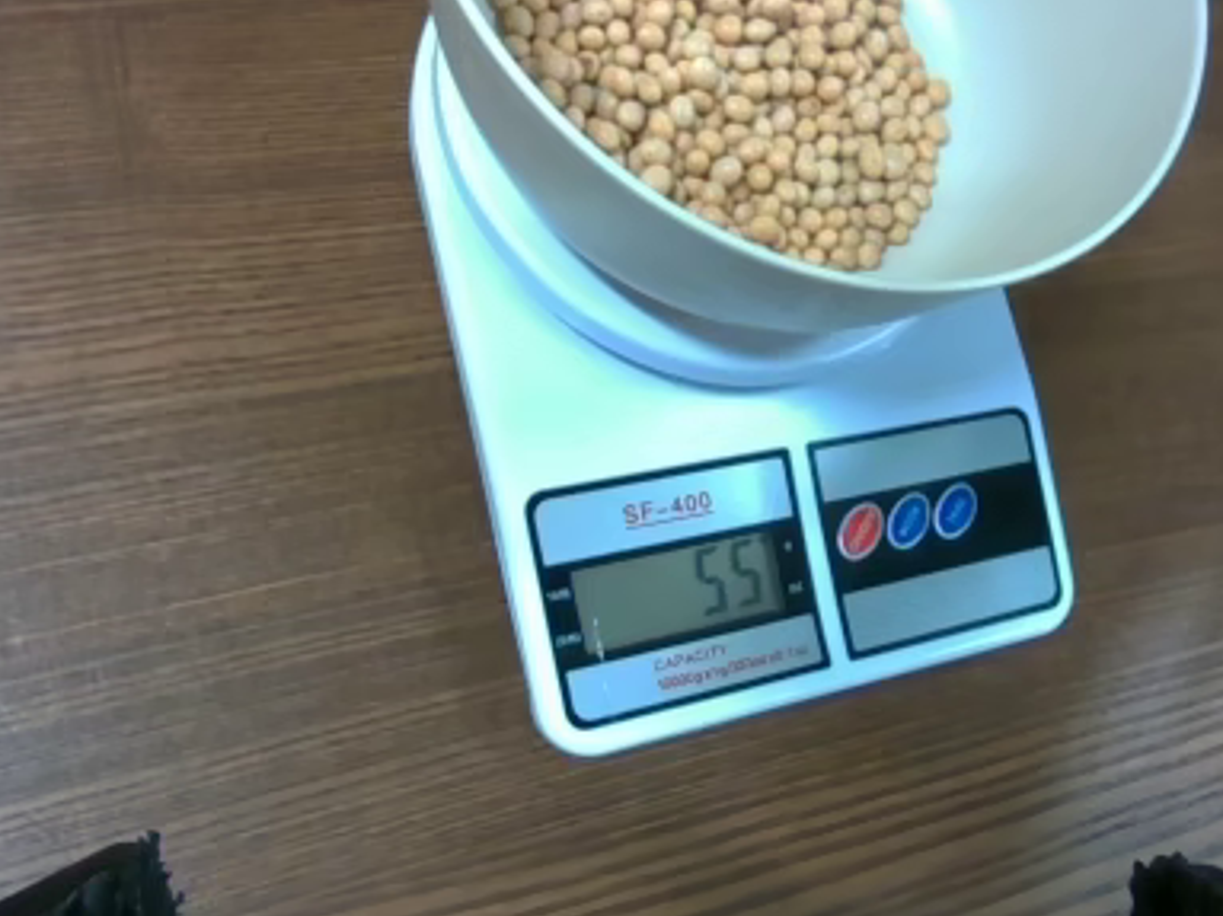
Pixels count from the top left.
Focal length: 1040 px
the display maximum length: 51 millimetres.
